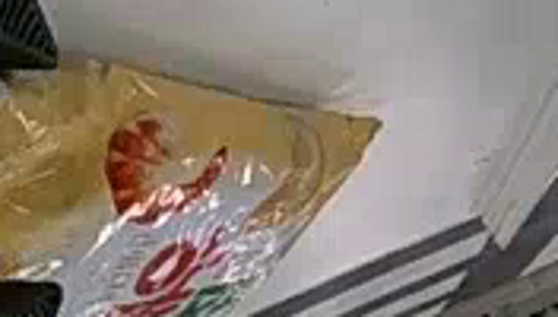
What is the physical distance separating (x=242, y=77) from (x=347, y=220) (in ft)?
0.785

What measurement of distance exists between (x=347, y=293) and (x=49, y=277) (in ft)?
13.020

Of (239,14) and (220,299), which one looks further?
(220,299)

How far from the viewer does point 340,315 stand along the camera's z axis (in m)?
4.577

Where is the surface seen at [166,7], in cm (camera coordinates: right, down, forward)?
(-4.0, -5.3, 24.5)

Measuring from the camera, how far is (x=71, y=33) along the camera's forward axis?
23.5cm

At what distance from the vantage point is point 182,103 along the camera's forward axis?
0.786 feet

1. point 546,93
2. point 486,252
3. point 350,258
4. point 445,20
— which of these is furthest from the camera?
point 486,252

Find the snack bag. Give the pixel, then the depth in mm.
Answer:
(141,207), 231 mm

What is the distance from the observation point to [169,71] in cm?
27.7

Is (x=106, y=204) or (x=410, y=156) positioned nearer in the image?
(x=106, y=204)

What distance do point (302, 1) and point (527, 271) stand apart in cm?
639.2

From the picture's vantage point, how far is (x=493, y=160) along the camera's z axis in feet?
1.782

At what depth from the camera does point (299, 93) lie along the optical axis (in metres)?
0.334

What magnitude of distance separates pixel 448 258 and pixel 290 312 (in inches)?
45.69

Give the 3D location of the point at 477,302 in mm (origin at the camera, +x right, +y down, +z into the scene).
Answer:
(1832, 1337, 6331)

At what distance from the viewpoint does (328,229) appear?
1.703 feet

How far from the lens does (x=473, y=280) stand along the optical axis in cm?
551.5
